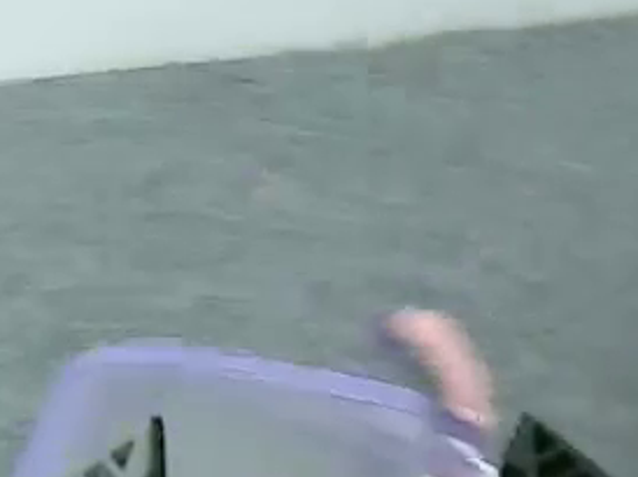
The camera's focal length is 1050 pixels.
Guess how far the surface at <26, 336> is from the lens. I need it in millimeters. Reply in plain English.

Estimated at 391 mm.

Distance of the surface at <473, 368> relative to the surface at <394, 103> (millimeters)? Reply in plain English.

It's about 182 mm.

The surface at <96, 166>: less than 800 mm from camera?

yep

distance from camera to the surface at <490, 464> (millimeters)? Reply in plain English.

About 374 mm from the camera.

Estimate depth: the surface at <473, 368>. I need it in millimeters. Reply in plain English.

Estimated at 405 mm.

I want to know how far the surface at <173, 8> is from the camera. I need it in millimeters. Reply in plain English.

The camera is 530 mm from the surface at <173, 8>.

